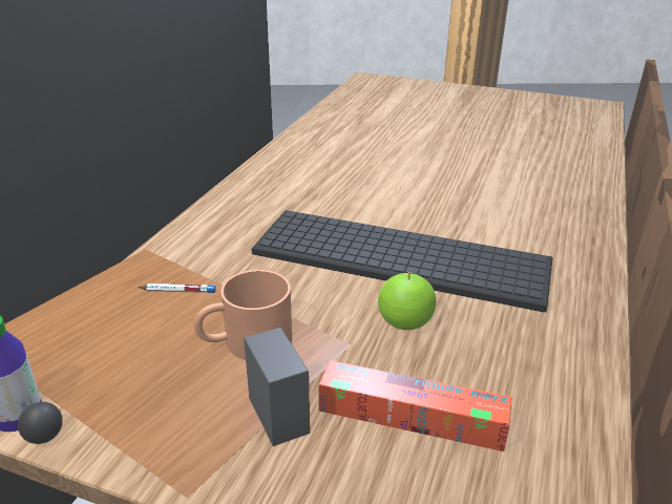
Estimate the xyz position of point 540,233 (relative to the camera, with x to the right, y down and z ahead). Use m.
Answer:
(0.332, -0.030, 1.028)

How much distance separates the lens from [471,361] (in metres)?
0.764

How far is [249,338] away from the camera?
65.9 cm

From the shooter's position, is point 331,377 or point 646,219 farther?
point 646,219

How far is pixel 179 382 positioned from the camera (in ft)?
2.394

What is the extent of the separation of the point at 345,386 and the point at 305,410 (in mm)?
52

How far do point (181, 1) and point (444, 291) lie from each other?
38.15 inches

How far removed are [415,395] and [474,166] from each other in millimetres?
700

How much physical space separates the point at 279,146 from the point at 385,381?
76.8 cm

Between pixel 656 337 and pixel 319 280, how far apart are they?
44.2 cm

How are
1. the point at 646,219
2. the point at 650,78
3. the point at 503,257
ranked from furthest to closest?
the point at 650,78 > the point at 646,219 > the point at 503,257

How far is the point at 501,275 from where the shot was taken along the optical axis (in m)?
0.894

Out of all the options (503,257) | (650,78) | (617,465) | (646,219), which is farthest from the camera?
(650,78)

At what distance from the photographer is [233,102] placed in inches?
68.65

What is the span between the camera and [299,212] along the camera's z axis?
3.457 ft

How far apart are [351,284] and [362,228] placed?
13.3 cm

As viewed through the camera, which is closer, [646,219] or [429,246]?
[429,246]

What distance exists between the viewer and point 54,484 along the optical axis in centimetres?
63.6

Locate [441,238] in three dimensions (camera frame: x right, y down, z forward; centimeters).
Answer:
(16.3, -2.0, 97.8)

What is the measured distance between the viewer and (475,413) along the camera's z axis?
0.639m

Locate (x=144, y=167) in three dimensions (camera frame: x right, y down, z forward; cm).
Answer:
(-43.1, -19.0, 142.2)

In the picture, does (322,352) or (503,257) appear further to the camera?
(503,257)

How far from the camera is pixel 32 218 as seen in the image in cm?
113.9
